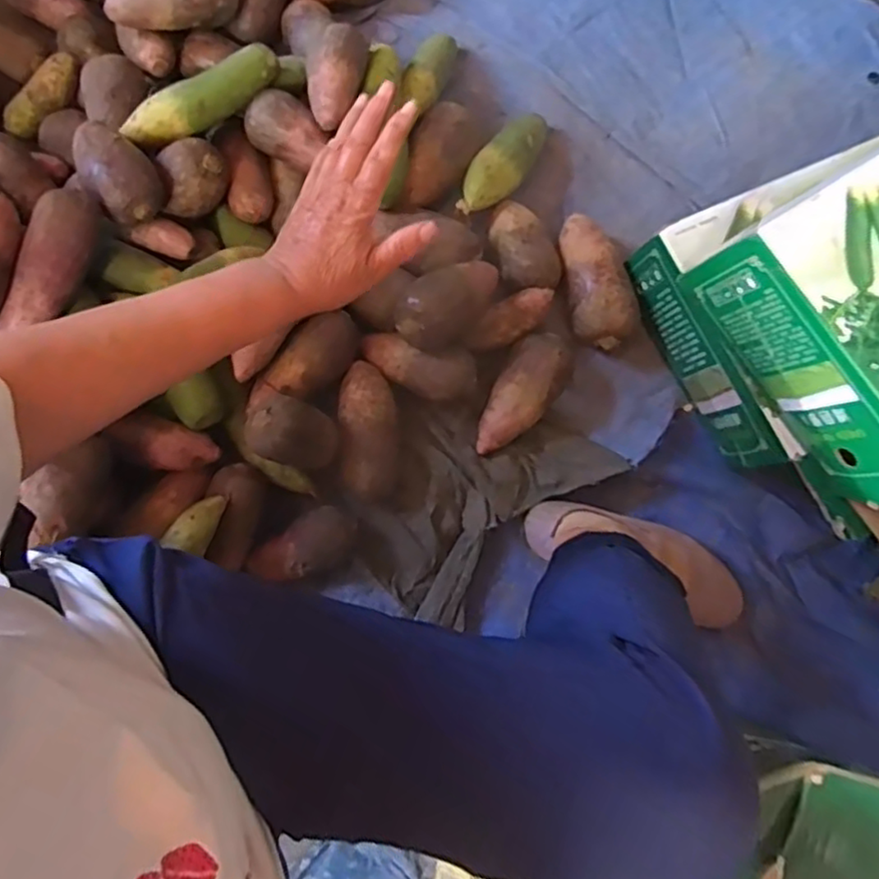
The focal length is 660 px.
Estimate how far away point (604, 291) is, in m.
0.787
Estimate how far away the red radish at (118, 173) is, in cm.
77.1
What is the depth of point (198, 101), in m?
0.787
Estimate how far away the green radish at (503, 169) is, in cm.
85.8
